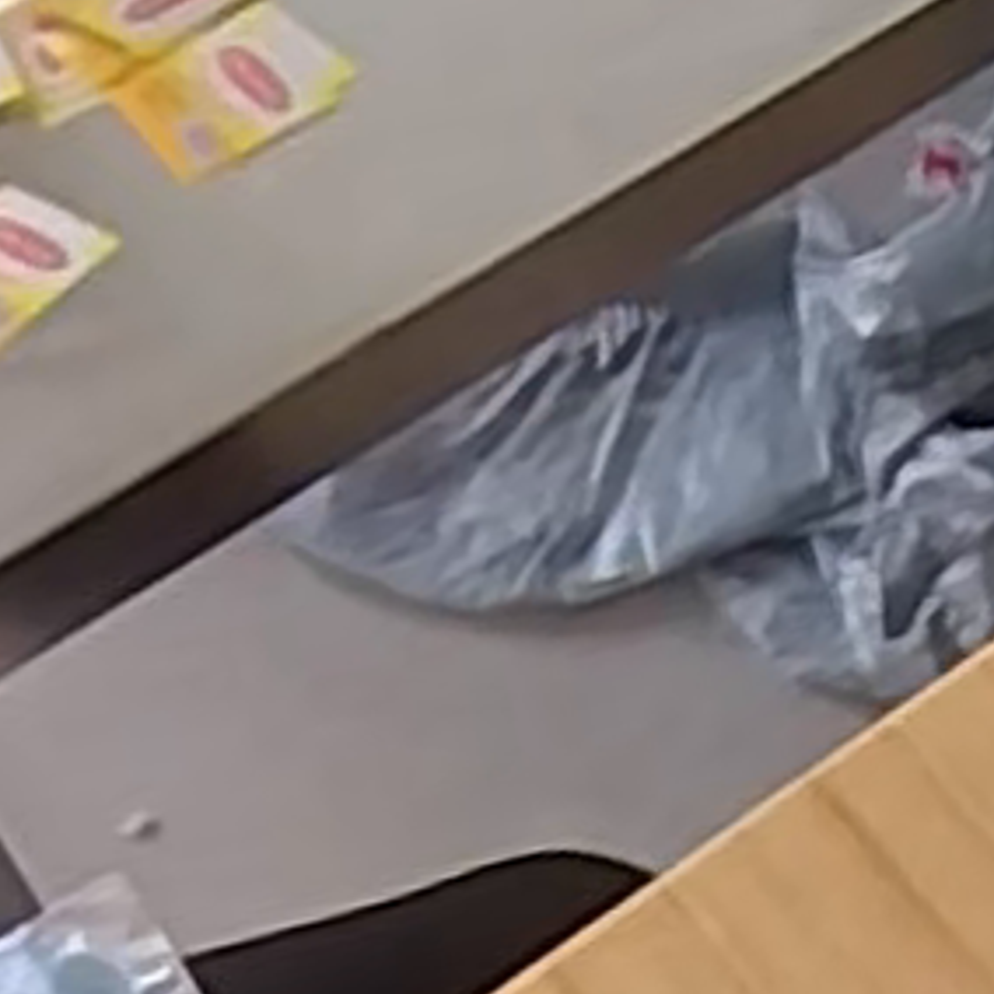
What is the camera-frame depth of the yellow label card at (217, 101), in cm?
60.6
